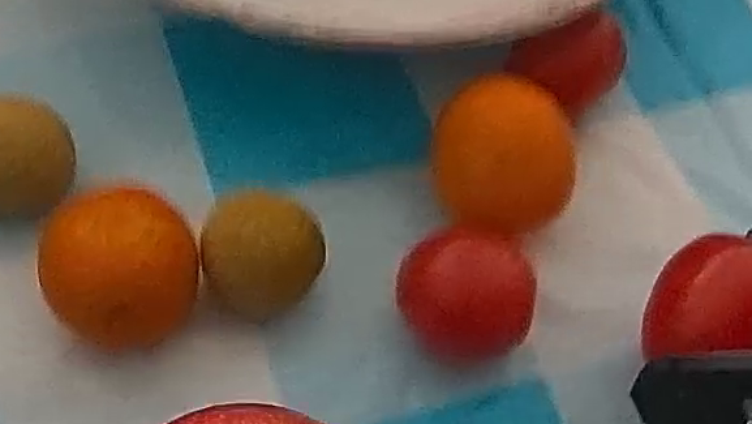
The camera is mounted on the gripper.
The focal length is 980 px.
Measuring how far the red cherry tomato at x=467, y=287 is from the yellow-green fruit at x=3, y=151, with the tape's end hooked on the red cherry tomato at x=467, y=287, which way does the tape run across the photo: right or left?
left
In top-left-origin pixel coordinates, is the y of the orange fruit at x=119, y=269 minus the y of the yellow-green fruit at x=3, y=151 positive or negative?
positive
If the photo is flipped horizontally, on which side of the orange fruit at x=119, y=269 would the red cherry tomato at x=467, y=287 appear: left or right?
left
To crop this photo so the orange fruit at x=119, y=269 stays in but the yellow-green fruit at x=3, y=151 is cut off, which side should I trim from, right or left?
left
